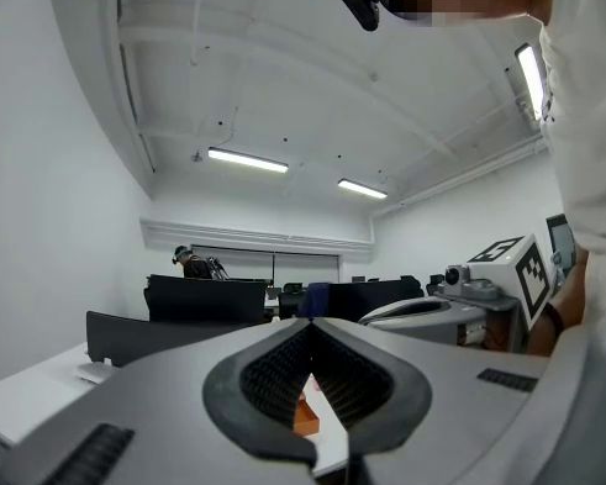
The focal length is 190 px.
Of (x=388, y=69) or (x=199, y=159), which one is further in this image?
(x=199, y=159)

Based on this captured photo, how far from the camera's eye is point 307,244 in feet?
14.263

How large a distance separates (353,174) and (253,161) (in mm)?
2349

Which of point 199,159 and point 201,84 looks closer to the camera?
point 201,84

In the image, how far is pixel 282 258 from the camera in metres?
4.498

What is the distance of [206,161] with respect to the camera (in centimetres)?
328.6

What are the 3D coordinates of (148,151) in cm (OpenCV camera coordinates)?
(-291.6, -163.3, 267.5)

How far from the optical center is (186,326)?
0.753m

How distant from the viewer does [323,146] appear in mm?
3095

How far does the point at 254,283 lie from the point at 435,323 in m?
1.046

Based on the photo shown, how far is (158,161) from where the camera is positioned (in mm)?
3107

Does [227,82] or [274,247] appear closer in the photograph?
[227,82]

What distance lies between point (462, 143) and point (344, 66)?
2.719 m

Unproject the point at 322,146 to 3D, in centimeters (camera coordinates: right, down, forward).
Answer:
(35.3, -174.9, 309.6)

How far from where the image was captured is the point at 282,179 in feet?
13.273

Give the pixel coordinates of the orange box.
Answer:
(305, 414)

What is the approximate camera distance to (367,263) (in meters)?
5.122

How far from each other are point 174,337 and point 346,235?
4536 millimetres
